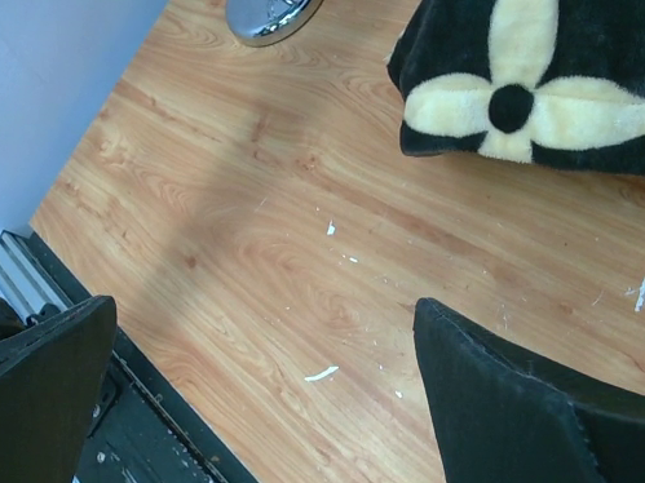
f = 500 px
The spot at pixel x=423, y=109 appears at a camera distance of 33.5cm.
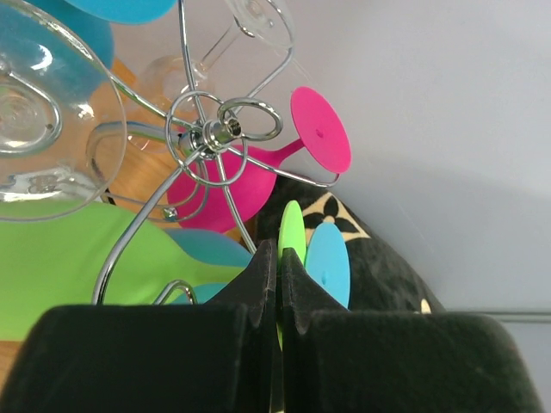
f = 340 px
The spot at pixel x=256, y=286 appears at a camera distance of 9.4cm.
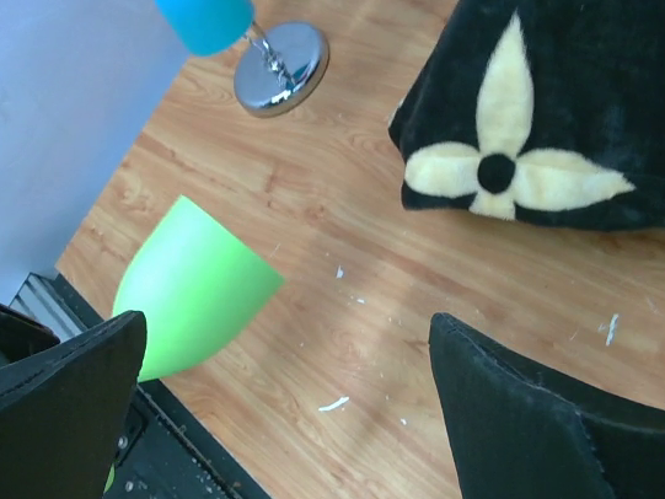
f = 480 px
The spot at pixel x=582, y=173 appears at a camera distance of 30.7cm.
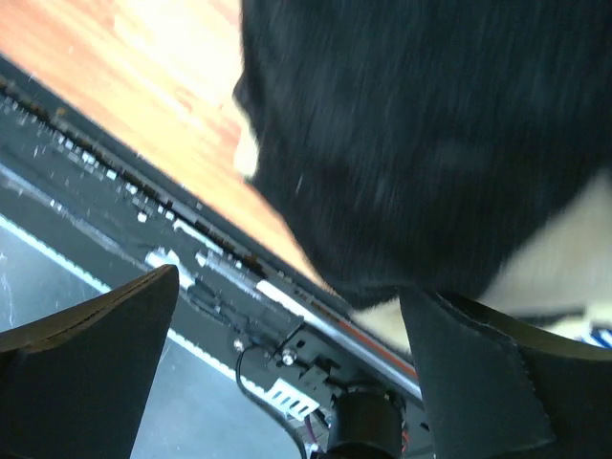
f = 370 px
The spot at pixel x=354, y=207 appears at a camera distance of 13.1cm.
